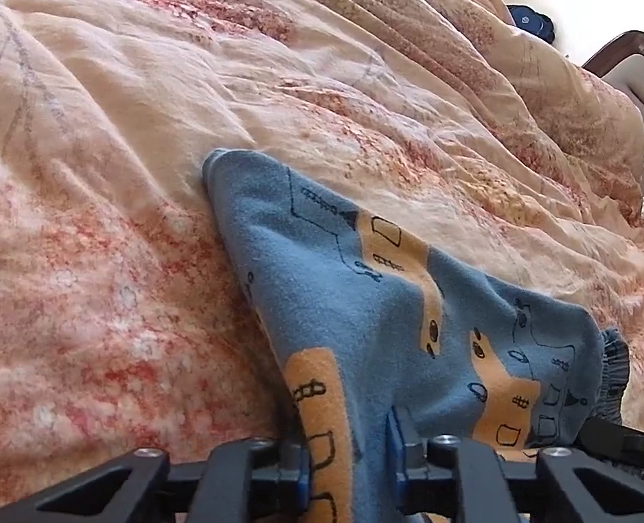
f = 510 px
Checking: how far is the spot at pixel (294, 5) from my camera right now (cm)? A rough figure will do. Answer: 42 cm
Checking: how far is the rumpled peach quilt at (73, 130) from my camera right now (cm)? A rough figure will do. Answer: 17 cm
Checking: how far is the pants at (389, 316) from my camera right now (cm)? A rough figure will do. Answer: 16 cm
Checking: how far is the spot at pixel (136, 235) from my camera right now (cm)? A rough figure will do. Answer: 17 cm
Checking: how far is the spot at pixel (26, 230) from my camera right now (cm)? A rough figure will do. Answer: 13 cm
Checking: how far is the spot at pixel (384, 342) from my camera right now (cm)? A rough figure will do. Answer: 16 cm
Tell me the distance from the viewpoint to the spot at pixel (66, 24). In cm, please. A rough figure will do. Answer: 21 cm
